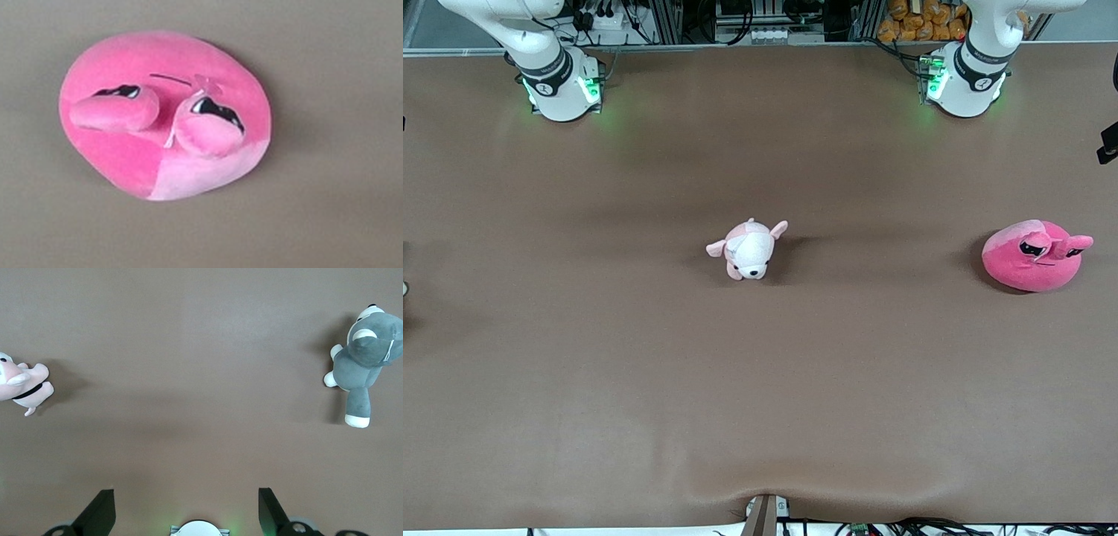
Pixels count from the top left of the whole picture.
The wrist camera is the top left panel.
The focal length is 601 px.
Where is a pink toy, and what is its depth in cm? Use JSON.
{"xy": [161, 123], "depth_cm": 45.1}
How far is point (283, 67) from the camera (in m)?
0.581
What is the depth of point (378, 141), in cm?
59.6
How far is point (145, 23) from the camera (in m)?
0.576
